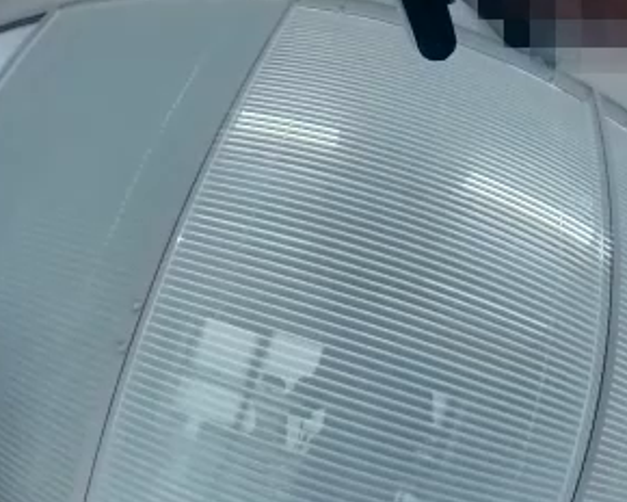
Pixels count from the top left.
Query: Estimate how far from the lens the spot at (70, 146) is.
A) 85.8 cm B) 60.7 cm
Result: A
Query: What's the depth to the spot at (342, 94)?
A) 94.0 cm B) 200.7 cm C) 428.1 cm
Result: A
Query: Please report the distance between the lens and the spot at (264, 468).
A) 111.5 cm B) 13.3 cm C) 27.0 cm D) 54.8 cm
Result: D
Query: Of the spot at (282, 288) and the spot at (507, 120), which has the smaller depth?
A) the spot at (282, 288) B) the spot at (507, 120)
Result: A
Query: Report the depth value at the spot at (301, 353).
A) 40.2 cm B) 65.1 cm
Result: B
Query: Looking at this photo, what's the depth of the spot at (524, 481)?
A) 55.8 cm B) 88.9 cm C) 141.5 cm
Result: A
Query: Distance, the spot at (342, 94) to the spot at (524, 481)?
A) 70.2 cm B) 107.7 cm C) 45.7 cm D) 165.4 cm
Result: B
